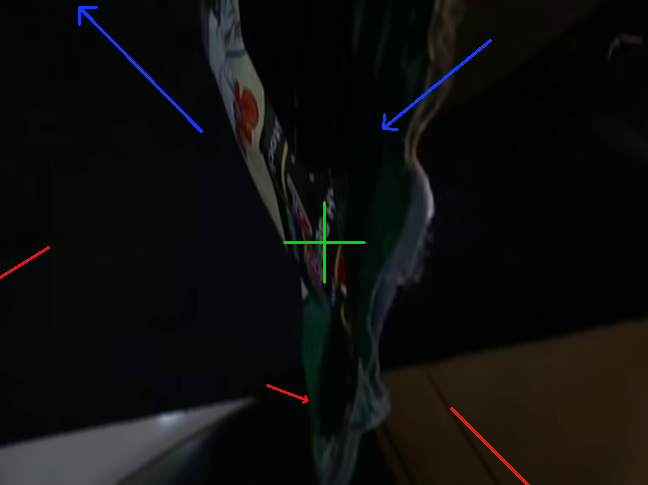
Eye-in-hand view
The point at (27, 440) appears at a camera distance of 643 mm.
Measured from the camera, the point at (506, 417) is 690 mm away.
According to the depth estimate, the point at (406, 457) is 682 mm from the camera.
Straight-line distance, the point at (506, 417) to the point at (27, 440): 606 mm.
